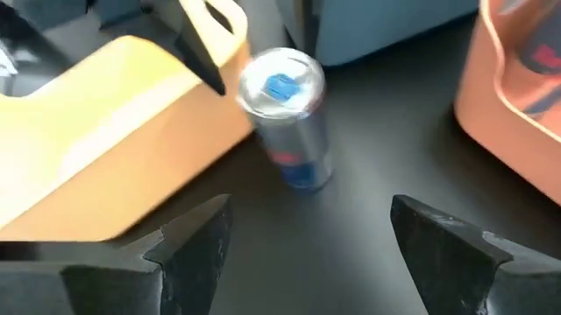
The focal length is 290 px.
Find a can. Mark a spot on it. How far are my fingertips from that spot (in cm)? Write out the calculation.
Where the fingertips would meet: at (312, 207), depth ≈ 10.9 cm
Can: at (283, 79), depth ≈ 17.3 cm
Forward = object depth - fingertip depth = 17.3 - 10.9 = 6.4 cm
Right of the fingertips ≈ -1.1 cm
Down from the fingertips ≈ -6.6 cm
Total distance = √(forward² + right² + down²) = √(6.4² + (-1.1)² + (-6.6)²) = 9.3 cm
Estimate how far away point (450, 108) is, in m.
0.291
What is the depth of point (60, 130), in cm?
33.9
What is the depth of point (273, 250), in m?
0.264
